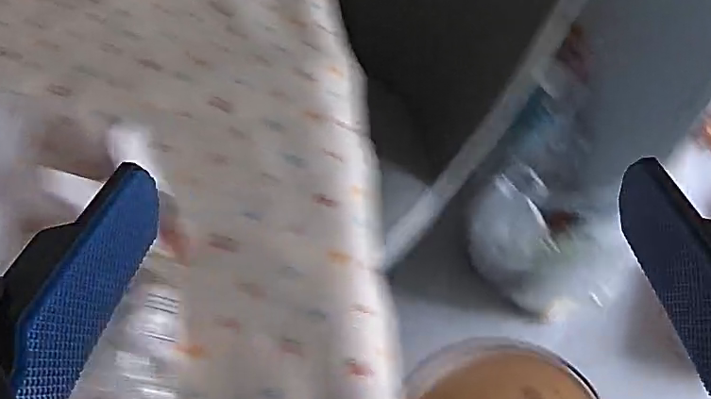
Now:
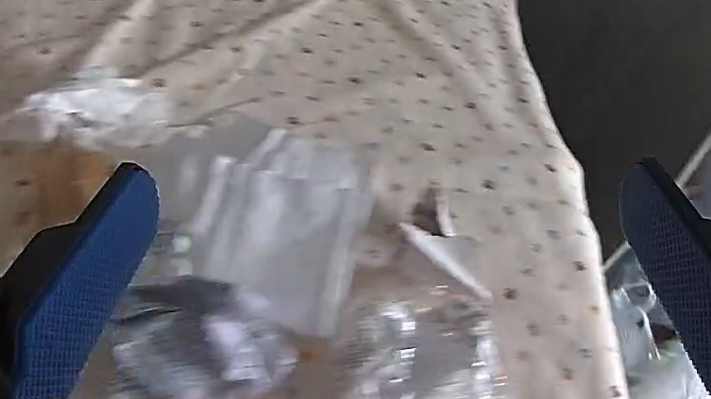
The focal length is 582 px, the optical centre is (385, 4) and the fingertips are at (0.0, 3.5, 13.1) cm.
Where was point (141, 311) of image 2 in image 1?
out of view
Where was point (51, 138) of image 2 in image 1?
out of view
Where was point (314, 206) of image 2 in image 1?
out of view
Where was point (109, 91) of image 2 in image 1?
out of view
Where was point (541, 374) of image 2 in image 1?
[251, 347]
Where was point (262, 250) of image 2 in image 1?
out of view
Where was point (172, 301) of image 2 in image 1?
out of view
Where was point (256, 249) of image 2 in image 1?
out of view
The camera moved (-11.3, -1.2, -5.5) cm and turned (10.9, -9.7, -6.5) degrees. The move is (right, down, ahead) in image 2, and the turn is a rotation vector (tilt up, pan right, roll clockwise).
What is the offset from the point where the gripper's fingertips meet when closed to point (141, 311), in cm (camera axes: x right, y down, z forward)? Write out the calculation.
In image 1: out of view, so can't triangulate
Depth by eye ~ 17.1 cm
Right of the camera ~ -8.6 cm
Down from the camera ~ 10.9 cm
Offset = (right, down, depth) - fingertips = (-8.6, 10.9, 17.1) - (0.0, 3.5, 13.1) = (-8.6, 7.4, 4.0) cm
Between the fingers? no
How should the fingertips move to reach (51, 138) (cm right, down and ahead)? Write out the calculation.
In image 1: out of view, so can't triangulate
Depth by eye ~ 24.3 cm
Right of the camera ~ -16.2 cm
Down from the camera ~ 6.5 cm
Offset = (right, down, depth) - fingertips = (-16.2, 6.5, 24.3) - (0.0, 3.5, 13.1) = (-16.2, 3.0, 11.2) cm
Between the fingers? no
